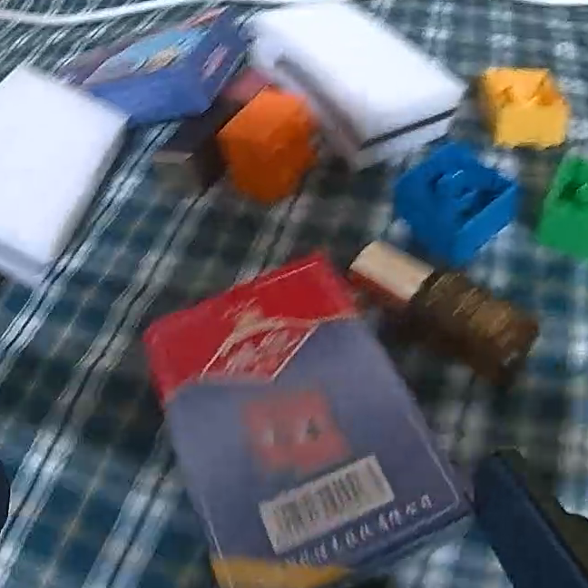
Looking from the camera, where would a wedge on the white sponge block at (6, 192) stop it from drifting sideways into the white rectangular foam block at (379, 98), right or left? Right
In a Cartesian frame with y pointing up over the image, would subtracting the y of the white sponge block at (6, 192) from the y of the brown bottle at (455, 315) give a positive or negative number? Negative
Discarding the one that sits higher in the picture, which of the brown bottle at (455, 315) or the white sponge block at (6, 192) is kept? The brown bottle
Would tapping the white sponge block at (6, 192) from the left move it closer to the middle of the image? Yes
